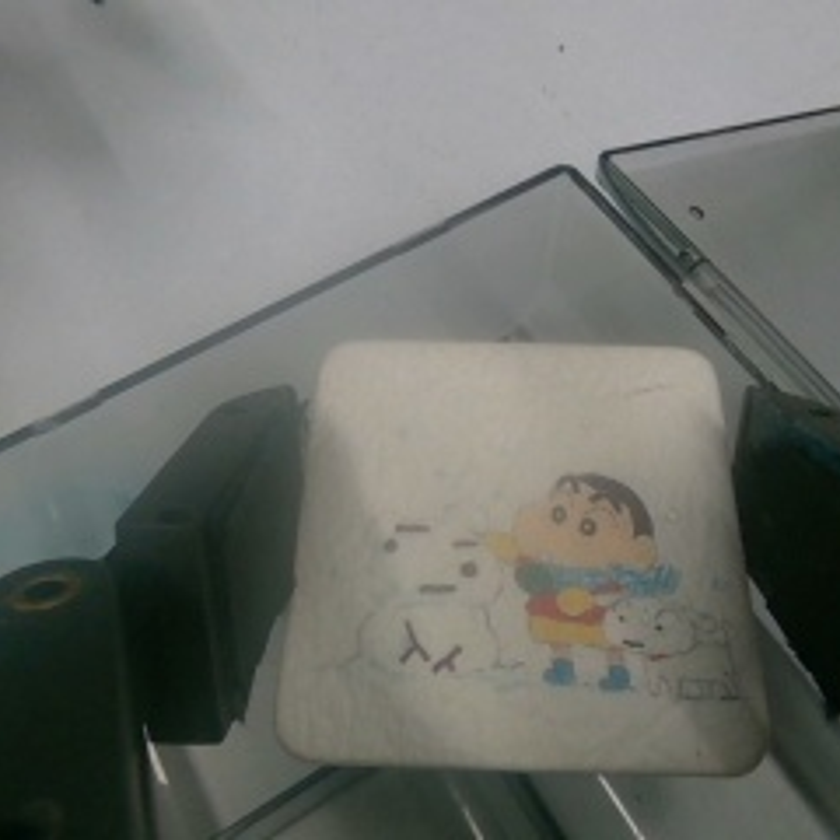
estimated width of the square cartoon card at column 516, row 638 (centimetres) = 4.9
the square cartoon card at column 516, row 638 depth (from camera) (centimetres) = 8.0
